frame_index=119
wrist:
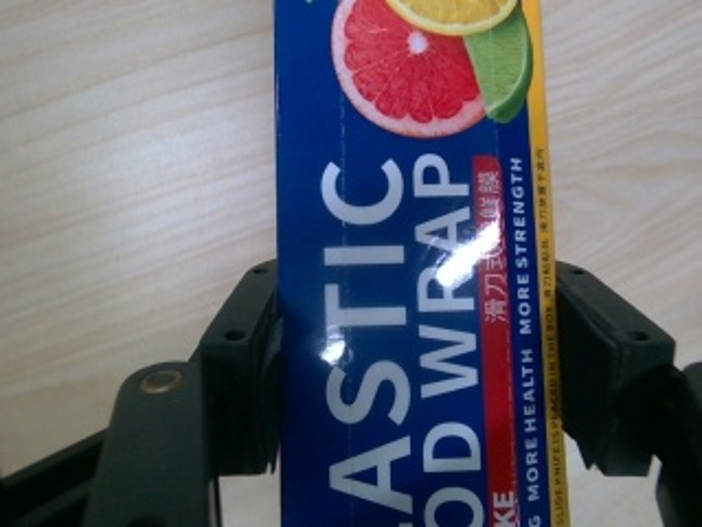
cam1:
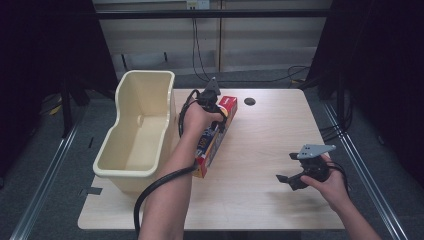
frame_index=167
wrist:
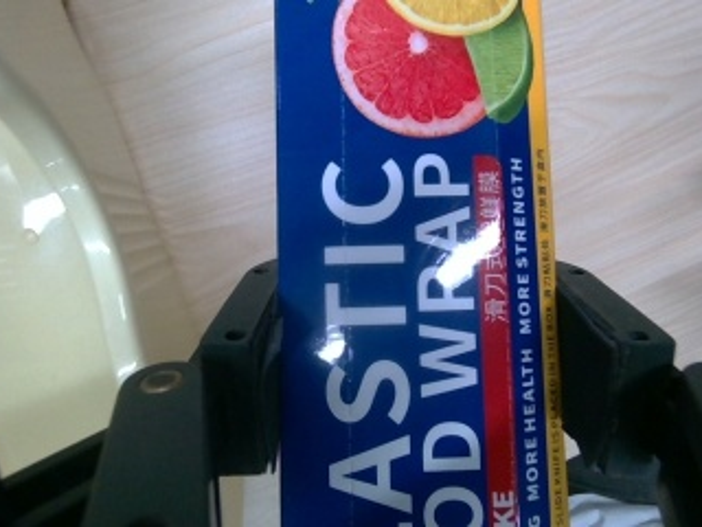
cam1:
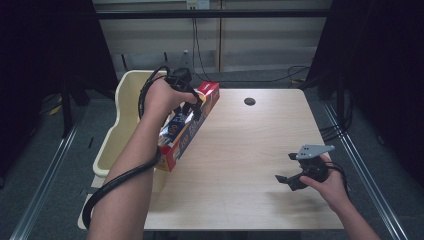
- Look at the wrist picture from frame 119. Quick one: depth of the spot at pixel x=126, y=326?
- 203 mm.
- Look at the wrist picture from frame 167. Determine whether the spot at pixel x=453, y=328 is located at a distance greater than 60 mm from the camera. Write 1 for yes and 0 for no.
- 1
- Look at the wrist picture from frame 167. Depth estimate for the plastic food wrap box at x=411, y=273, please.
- 86 mm.
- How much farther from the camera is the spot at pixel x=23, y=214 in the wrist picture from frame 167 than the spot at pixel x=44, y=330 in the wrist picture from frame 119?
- 88 mm.
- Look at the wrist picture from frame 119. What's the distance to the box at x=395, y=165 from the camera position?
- 87 mm.
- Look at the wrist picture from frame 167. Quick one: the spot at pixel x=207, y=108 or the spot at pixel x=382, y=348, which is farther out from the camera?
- The spot at pixel x=207, y=108.
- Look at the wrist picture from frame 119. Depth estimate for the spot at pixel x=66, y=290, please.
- 198 mm.
